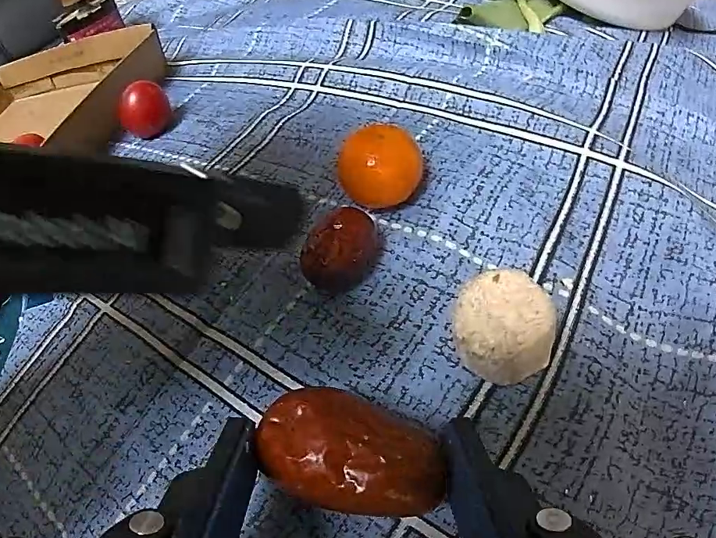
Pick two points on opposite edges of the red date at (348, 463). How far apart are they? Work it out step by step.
True size ~ 2.8 cm
Edge pixels: (337, 511), (365, 398)
Size in pixels = sqrt((365 - 337)**2 + (511 - 398)**2) = 116 px
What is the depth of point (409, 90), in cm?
22.4
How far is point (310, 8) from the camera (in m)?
0.324
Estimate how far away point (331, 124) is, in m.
0.217
